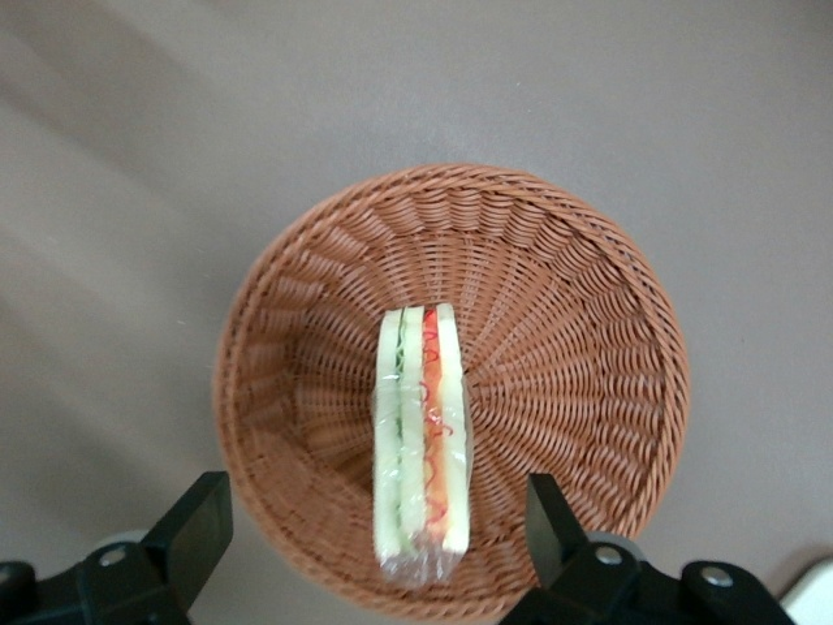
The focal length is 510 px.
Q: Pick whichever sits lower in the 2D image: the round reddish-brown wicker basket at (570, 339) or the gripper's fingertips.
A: the gripper's fingertips
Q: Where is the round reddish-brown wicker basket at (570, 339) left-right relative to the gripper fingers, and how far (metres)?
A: 0.117 metres right
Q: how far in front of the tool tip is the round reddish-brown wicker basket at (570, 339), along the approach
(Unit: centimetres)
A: 18.7 centimetres
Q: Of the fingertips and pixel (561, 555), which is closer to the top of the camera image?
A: the fingertips
